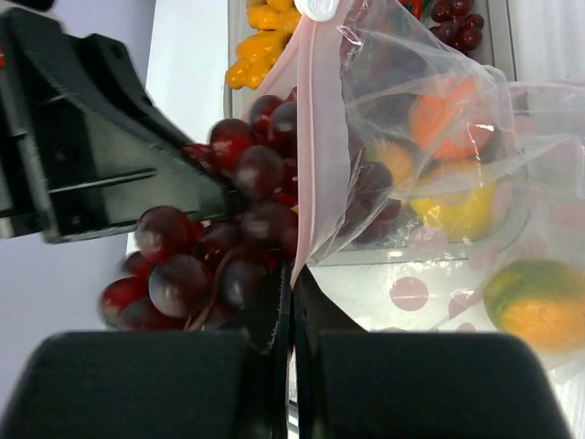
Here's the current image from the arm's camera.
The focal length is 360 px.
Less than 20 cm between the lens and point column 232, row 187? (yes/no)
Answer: yes
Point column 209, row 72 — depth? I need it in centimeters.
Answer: 62.5
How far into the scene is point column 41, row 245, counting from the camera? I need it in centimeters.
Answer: 67.3
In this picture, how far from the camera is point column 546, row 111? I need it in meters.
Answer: 0.311
